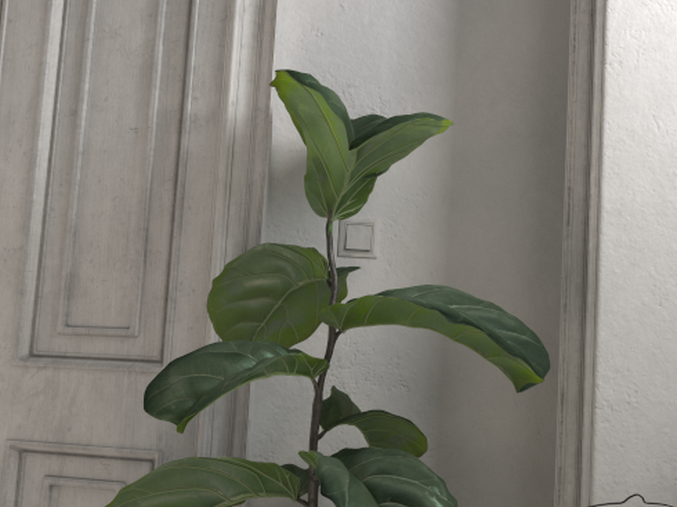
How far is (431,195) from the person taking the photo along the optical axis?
8.24 ft

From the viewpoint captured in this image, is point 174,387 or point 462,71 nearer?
point 174,387

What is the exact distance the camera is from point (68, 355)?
8.71ft

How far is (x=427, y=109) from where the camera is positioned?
2529 millimetres

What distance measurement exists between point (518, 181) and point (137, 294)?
0.82m

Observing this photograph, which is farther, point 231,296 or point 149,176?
point 149,176

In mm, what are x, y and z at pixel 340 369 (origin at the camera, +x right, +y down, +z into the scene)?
(6, 232, 2483)

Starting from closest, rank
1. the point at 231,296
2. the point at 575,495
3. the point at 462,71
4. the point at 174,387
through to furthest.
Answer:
1. the point at 174,387
2. the point at 575,495
3. the point at 231,296
4. the point at 462,71

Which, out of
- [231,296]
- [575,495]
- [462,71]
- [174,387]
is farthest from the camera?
[462,71]

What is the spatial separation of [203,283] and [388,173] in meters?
0.44

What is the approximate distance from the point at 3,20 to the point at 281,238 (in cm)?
85

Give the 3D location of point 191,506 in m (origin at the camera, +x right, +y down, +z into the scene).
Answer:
(-0.26, 0.44, 2.22)

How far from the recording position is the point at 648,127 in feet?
7.04

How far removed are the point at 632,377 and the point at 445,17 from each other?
89 cm

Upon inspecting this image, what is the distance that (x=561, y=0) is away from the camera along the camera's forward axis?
2.54 m

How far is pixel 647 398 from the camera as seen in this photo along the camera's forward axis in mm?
2102

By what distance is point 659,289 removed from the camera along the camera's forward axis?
212cm

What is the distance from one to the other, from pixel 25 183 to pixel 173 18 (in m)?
0.48

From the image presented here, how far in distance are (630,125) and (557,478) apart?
648 millimetres

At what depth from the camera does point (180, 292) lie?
8.34 feet

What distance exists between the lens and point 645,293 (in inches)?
83.4

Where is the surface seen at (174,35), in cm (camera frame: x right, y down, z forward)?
(-35, -47, 264)

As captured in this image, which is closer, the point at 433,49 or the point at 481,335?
the point at 481,335
